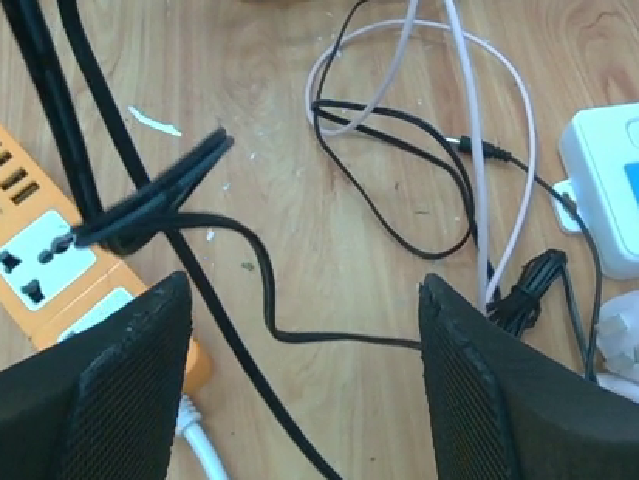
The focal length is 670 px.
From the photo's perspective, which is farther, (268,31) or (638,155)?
(268,31)

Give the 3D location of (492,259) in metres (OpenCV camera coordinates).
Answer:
(0.083, 0.009, 0.317)

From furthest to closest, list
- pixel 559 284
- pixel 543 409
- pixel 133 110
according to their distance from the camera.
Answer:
pixel 133 110 > pixel 559 284 > pixel 543 409

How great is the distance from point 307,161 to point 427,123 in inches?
2.63

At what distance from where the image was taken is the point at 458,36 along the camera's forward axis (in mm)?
358

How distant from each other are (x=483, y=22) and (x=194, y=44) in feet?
0.536

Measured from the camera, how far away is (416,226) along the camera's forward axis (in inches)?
12.75

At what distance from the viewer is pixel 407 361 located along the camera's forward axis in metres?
0.300

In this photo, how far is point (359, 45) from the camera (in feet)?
1.198

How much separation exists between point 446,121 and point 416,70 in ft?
0.116

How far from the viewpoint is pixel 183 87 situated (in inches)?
13.98

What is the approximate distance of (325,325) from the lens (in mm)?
306

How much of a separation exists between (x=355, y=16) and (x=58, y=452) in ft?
1.096

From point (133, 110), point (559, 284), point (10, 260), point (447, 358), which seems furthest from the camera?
point (133, 110)

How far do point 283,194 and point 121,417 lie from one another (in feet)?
0.769

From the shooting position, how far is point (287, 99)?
0.352 meters

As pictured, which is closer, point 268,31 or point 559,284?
point 559,284

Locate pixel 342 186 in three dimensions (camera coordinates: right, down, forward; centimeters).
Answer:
(1.2, -2.7, 33.3)

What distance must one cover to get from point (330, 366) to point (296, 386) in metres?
0.017

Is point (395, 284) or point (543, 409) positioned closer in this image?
point (543, 409)

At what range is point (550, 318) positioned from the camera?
304 millimetres

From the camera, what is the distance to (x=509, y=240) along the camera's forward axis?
0.318 metres

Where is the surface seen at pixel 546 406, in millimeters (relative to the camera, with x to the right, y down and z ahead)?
(26, 19, 77)
